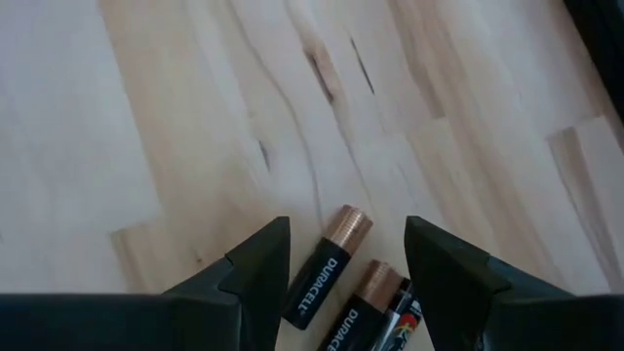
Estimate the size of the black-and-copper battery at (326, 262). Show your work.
Actual size: about 5.0 cm
Endpoints: (288, 321), (360, 210)
Size in the image = sqrt((360 - 288)^2 + (321 - 210)^2) = 132 px
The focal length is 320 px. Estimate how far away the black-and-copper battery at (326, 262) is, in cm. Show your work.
Distance = focal length * actual size / size in the image = 320 * 5.0 / 132 = 12.1 cm
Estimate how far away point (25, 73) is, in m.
0.12
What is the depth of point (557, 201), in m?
0.15
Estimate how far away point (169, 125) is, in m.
0.13
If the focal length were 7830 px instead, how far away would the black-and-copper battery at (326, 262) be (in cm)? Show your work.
Distance = focal length * actual size / size in the image = 7830 * 5.0 / 132 = 296.6 cm
